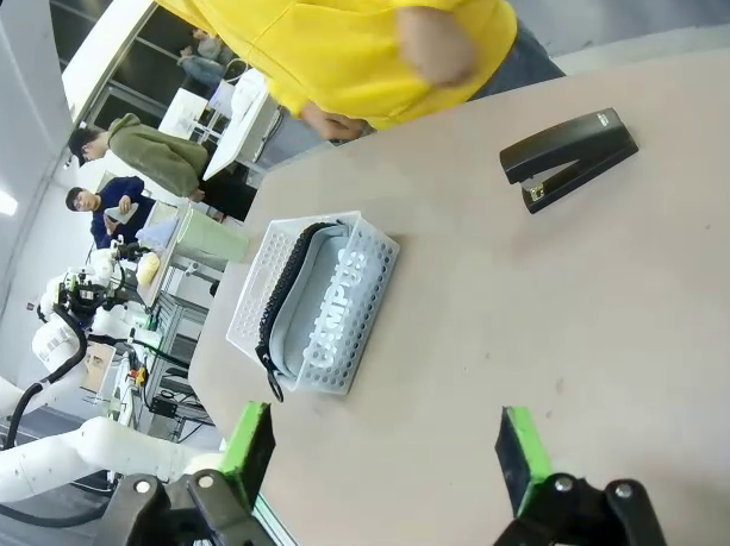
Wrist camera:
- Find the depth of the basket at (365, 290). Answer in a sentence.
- It's 50.3 cm away.
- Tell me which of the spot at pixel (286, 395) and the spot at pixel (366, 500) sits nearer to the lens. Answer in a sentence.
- The spot at pixel (366, 500) is nearer.
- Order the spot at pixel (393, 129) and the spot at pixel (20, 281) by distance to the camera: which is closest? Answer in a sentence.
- The spot at pixel (393, 129) sits closer.
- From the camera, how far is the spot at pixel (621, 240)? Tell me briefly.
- Looks like 29.1 cm.
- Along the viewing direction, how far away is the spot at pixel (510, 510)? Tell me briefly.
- Close to 29.4 cm.
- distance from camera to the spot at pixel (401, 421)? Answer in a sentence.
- It's roughly 43.2 cm from the lens.
